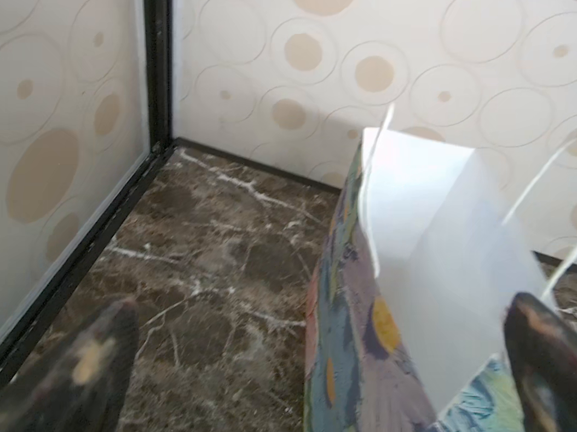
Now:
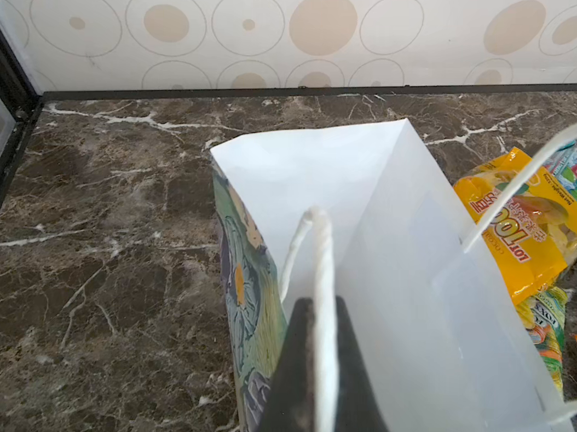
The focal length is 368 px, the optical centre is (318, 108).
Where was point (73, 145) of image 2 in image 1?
[188, 187]
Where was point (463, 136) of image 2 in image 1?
hidden
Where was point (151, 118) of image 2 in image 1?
[251, 186]
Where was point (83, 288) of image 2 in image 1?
[164, 313]
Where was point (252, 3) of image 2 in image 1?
[361, 118]
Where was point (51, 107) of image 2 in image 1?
[181, 151]
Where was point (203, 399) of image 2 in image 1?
out of view
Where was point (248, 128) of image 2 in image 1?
[327, 223]
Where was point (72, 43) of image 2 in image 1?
[214, 108]
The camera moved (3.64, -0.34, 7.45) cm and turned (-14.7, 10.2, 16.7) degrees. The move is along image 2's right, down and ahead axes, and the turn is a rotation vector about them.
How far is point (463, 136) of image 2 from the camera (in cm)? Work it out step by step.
Same point in image 1: hidden, so can't triangulate
Estimated depth ≈ 58.2 cm
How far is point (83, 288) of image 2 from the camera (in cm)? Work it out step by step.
Same point in image 1: (164, 313)
Lens distortion: small, but non-square pixels can throw off triangulation
Estimated depth ≈ 37.4 cm
